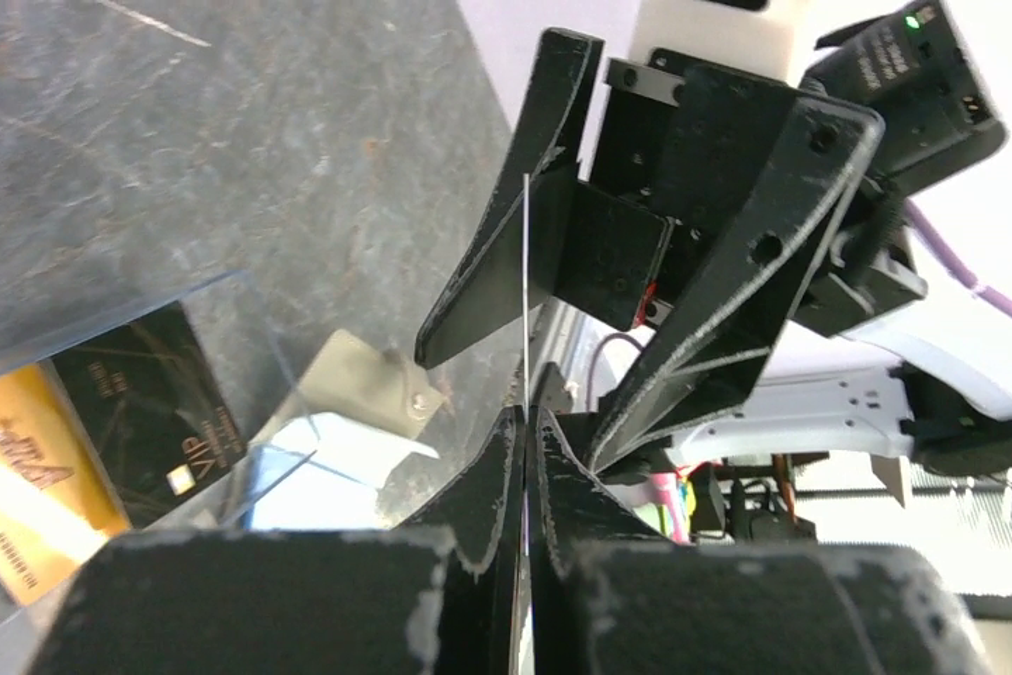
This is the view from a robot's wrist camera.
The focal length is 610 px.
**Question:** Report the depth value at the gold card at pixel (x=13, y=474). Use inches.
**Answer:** 9.3 inches

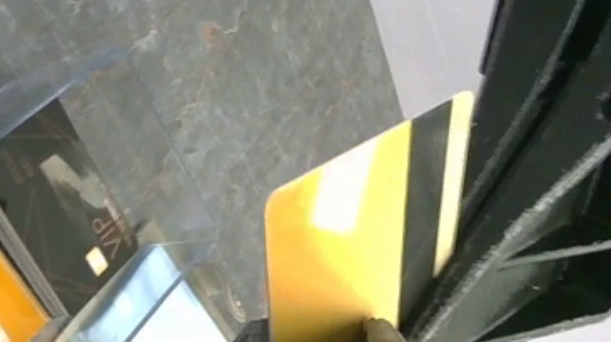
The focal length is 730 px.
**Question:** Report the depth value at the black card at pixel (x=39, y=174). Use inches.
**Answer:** 11.9 inches

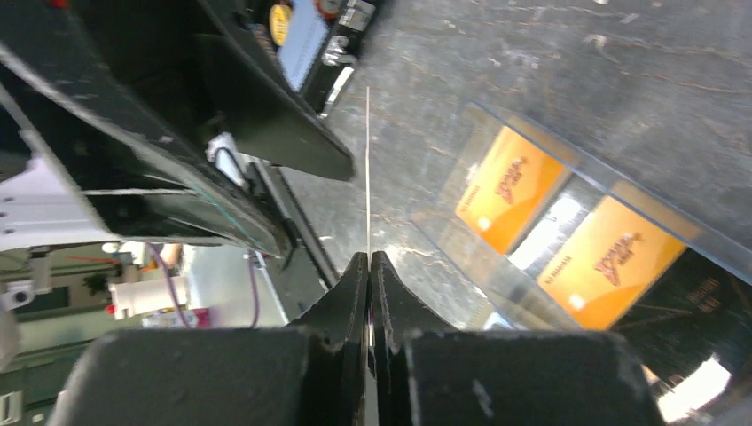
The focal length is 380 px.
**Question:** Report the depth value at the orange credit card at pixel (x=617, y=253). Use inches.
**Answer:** 9.0 inches

